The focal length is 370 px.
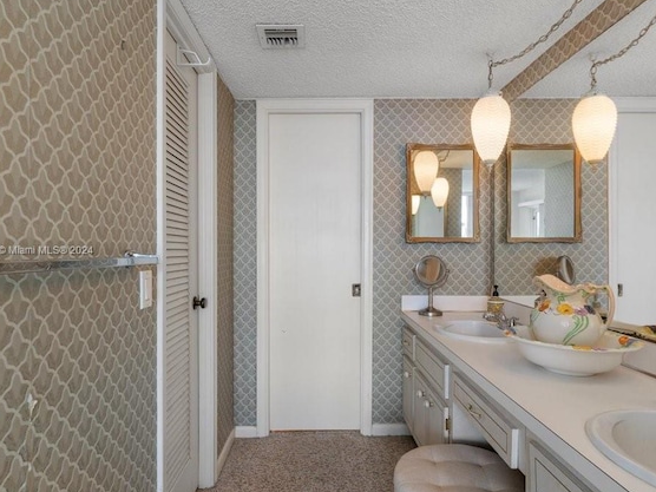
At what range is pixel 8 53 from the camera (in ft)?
2.23

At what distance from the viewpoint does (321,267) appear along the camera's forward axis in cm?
264

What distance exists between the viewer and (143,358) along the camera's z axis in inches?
49.0

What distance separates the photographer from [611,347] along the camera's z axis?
1344 millimetres

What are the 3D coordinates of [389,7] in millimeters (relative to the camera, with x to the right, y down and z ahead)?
(264, -1021, 1609)

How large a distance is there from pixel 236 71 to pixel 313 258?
4.22 feet

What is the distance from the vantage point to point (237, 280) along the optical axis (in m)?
2.54

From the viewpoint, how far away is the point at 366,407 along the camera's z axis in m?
2.56

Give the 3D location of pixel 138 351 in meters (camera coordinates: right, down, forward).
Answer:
(-0.63, 0.35, 1.21)

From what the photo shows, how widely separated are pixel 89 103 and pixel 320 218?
5.93ft

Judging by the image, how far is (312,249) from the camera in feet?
8.65

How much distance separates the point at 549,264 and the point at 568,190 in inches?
15.6

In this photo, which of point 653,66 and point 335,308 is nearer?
point 653,66

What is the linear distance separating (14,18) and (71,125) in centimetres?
22

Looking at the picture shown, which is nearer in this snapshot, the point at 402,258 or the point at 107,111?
the point at 107,111

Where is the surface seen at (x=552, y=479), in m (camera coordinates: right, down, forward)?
(0.55, 0.57, 0.91)

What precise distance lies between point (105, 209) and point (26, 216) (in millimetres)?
287

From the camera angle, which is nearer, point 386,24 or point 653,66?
point 653,66

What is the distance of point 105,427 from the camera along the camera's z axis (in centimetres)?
100

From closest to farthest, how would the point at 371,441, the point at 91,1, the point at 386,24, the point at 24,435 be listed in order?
the point at 24,435, the point at 91,1, the point at 386,24, the point at 371,441

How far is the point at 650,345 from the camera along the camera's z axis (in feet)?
4.28

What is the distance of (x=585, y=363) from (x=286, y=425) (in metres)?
2.03

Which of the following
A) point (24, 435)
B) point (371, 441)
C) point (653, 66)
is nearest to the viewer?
point (24, 435)
